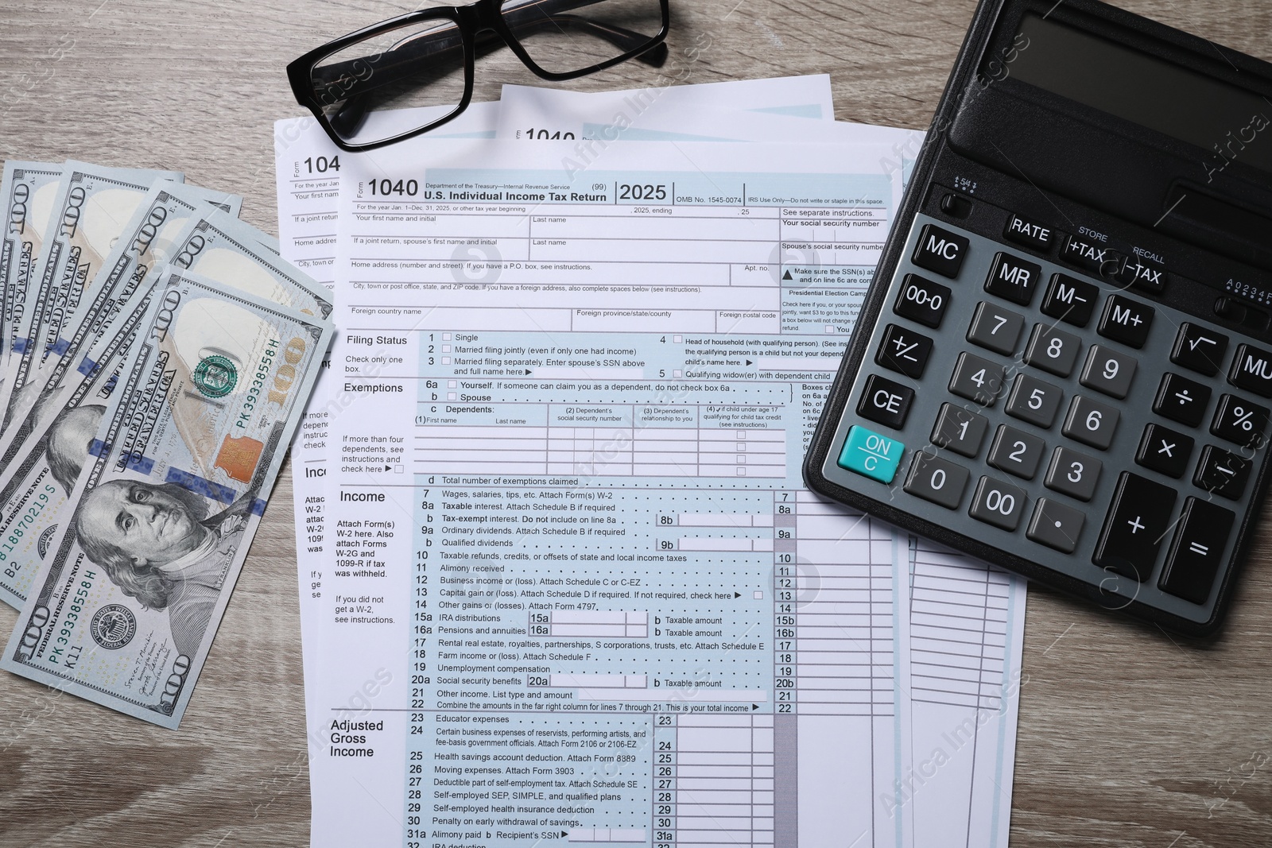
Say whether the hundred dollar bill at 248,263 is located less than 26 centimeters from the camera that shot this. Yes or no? No.
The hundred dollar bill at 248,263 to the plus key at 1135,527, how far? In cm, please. Looks like 32.6 centimeters.
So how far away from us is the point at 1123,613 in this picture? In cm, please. That's 35.1 centimeters.
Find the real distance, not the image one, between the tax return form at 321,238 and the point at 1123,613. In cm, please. Best guess: 31.6 centimeters.
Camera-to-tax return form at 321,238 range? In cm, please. About 37.8 centimeters from the camera.
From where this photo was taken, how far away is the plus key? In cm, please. Maybe 34.2 centimeters.
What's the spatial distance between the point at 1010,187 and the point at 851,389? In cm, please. Around 9.0 centimeters.
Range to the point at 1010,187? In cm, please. The depth is 35.5 centimeters.
